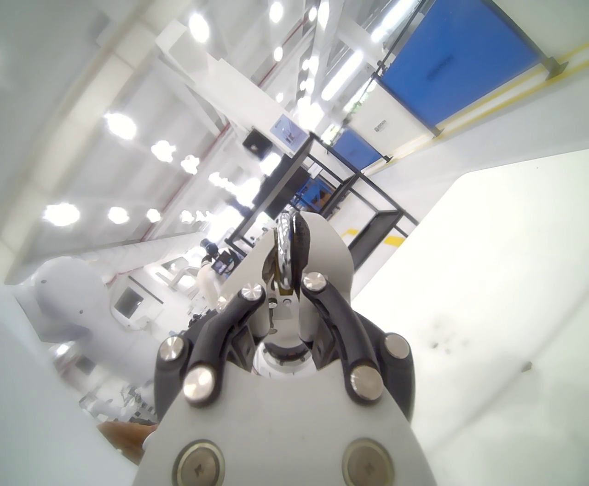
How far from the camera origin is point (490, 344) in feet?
0.87

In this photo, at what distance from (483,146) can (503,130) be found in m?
0.16

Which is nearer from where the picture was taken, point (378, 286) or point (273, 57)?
point (378, 286)

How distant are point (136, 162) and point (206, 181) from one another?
1801 mm

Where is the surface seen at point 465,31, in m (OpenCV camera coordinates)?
(1.340, -1.516, 1.569)

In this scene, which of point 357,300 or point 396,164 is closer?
point 357,300

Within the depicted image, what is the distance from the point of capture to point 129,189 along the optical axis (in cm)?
435.6

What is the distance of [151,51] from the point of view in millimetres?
2604

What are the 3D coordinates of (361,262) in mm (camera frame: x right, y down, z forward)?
(388, 188, 1237)

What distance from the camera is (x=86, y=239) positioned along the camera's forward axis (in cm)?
420.1

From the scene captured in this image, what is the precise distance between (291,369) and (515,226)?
41.7cm

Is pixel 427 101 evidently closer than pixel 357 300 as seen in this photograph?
No

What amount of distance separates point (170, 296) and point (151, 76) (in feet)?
15.45

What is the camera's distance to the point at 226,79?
3.09m

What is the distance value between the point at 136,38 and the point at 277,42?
2840mm

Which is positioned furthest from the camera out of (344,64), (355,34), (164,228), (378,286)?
(164,228)

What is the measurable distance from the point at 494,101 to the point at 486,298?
2.55 metres

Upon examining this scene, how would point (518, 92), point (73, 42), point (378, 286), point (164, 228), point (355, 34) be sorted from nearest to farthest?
point (378, 286) < point (518, 92) < point (73, 42) < point (355, 34) < point (164, 228)

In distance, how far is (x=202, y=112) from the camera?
4.44 meters

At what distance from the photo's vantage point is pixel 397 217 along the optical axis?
1.24m

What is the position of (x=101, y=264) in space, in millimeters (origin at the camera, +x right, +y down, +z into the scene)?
(-4103, 783, 4527)

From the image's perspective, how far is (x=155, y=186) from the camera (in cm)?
489.4

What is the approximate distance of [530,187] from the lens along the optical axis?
0.36 m
